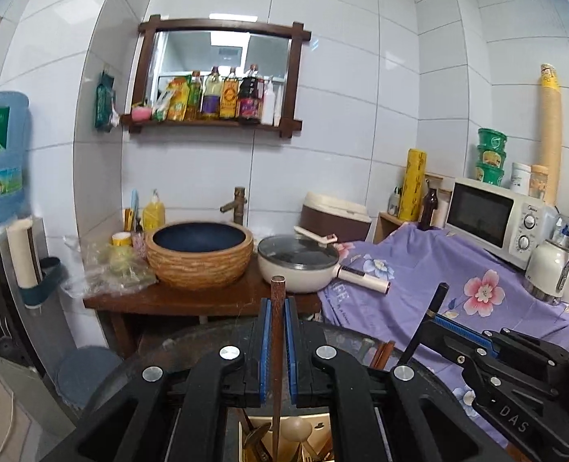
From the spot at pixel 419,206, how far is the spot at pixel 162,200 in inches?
47.0
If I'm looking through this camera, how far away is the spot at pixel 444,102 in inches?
37.9
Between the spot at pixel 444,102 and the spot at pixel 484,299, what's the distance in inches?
37.9
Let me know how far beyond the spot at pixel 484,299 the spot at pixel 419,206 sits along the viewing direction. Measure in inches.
19.1
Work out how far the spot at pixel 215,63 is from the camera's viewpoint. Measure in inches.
34.8
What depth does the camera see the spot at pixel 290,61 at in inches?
36.2
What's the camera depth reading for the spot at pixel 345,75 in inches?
40.1
